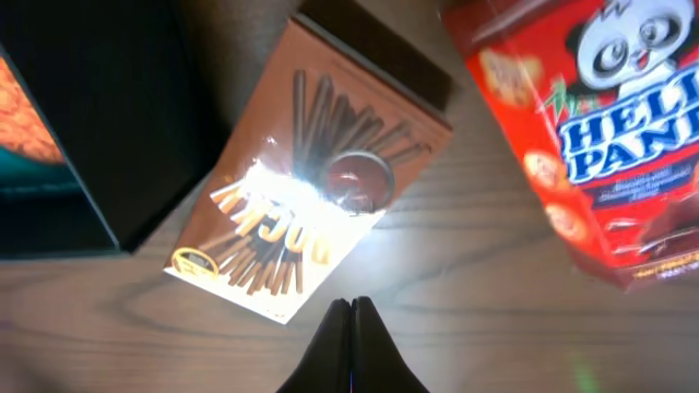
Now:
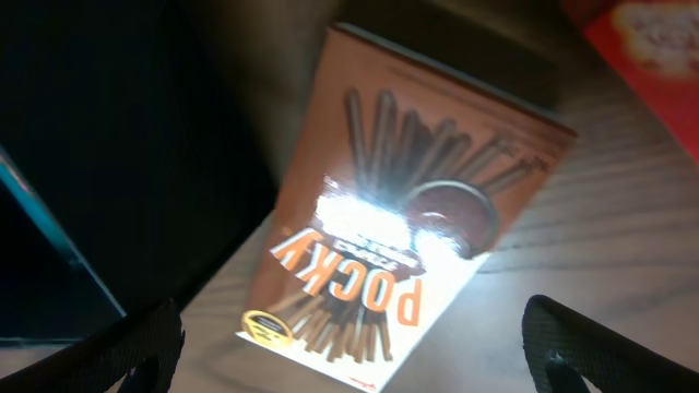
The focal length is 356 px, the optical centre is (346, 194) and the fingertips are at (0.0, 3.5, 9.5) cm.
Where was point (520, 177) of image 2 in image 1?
[413, 156]
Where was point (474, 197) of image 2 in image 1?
[380, 166]
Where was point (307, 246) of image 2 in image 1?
[244, 193]
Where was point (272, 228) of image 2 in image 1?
[215, 176]
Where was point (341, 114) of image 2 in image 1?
[289, 88]
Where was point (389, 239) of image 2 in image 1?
[312, 193]
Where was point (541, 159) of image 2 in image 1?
[428, 145]
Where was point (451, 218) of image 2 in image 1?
[362, 181]
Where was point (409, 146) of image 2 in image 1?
[337, 122]
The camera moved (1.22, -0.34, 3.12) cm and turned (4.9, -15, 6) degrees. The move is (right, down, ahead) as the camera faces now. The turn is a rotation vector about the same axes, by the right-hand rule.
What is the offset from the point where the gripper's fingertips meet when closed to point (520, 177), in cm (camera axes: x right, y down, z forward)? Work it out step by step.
In image 1: (413, 156)
Lens distortion: small
With the camera's turn undone = (413, 156) rotated by (-4.9, 15, -6) degrees = (513, 172)
Shift in x = 513 - 520 = -7 px, too small to triangulate
Estimated depth ≈ 10.5 cm
Right of the camera = (x - centre x) * depth / focal length = (520 - 346) * 10.5 / 356 = 5.1 cm
Down from the camera = (y - centre y) * depth / focal length = (177 - 194) * 10.5 / 356 = -0.5 cm
From the fingertips = (right, down, depth) - fingertips = (5.1, -0.5, 10.5) - (0.0, 3.5, 9.5) = (5.1, -4.0, 1.0) cm
Between the fingers? no
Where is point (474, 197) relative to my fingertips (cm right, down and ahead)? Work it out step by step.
In image 1: (380, 166)
Lens distortion: small, but the parallax is too slight for a reliable depth
Estimated depth ≈ 11.0 cm
Right of the camera = (x - centre x) * depth / focal length = (474 - 346) * 11.0 / 356 = 4.0 cm
Down from the camera = (y - centre y) * depth / focal length = (197 - 194) * 11.0 / 356 = 0.1 cm
From the fingertips = (right, down, depth) - fingertips = (4.0, 0.1, 11.0) - (0.0, 3.5, 9.5) = (4.0, -3.4, 1.5) cm
Between the fingers? no
